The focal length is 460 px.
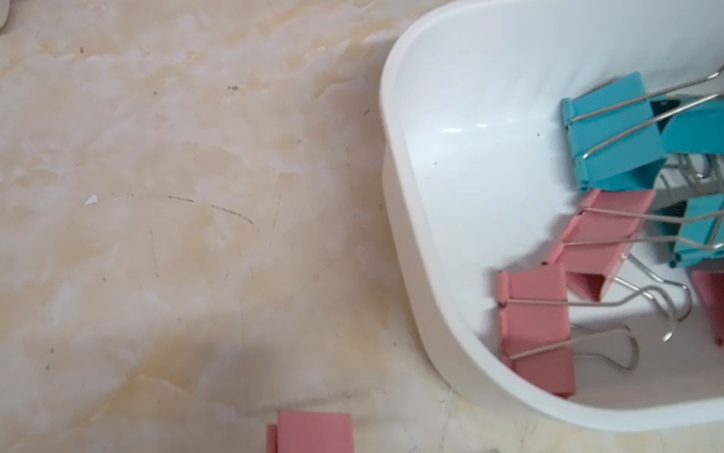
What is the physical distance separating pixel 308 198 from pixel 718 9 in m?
0.20

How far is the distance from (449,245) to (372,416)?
8.5 centimetres

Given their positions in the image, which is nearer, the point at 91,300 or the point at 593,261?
the point at 91,300

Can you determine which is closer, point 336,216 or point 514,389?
point 514,389

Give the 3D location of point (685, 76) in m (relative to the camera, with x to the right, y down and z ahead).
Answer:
(0.162, -0.070, 0.288)

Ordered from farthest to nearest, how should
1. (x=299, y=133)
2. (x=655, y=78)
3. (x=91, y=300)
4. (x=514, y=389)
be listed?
(x=655, y=78), (x=299, y=133), (x=91, y=300), (x=514, y=389)

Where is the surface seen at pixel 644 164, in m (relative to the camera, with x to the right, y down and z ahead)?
(0.121, -0.024, 0.239)

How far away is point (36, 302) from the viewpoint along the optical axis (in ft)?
0.63

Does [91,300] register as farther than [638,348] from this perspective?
No

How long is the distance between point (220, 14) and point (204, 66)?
0.04 metres

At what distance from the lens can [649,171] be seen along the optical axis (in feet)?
0.80

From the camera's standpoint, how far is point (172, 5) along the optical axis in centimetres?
28.8

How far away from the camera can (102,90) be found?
253 mm

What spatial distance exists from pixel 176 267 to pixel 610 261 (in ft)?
0.62

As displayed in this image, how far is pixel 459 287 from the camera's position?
0.22 m

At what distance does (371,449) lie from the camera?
0.614 feet

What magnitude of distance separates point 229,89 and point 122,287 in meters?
0.12

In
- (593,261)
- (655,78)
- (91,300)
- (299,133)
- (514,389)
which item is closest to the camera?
(514,389)

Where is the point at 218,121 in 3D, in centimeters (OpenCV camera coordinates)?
(-8.0, -5.4, 25.3)

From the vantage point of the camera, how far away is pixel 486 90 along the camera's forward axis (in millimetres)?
250

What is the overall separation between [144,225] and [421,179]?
0.14 metres

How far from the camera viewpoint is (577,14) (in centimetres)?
23.2

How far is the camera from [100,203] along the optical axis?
0.722 ft
